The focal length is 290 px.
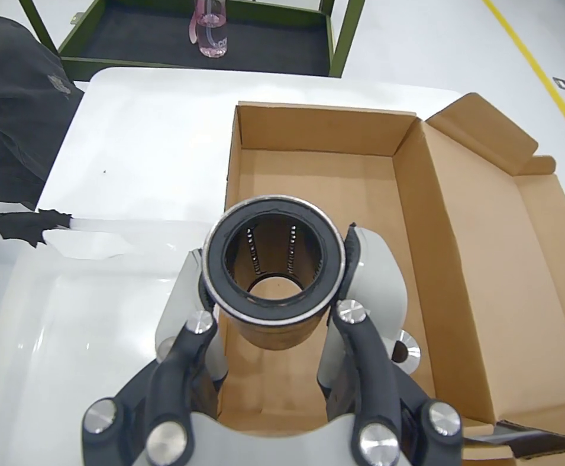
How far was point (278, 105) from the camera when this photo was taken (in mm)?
323

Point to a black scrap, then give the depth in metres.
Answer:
[23,225], 0.211 metres

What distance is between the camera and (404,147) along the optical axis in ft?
1.175

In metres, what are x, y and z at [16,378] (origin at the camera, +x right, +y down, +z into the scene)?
(-0.247, 0.134, 0.242)

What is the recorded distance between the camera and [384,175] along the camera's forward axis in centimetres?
36.9

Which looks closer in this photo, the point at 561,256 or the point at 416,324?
the point at 416,324

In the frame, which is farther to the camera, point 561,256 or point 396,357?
point 561,256

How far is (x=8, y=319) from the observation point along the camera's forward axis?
262 millimetres

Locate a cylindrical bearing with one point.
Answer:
(273, 263)

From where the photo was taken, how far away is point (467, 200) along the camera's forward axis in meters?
0.298

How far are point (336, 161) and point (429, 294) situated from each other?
0.199 m

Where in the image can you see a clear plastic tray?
[6,333]

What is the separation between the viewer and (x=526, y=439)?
0.580ft

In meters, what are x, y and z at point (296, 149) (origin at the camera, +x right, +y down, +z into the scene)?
(0.016, -0.108, 0.376)

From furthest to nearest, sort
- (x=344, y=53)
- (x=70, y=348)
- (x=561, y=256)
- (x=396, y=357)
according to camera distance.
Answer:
(x=344, y=53) > (x=561, y=256) > (x=70, y=348) > (x=396, y=357)

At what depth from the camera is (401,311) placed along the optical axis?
0.308 ft

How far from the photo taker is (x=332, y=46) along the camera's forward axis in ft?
2.451

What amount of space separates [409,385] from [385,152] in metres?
0.350

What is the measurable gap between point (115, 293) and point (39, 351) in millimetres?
85

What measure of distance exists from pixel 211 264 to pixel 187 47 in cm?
87.1
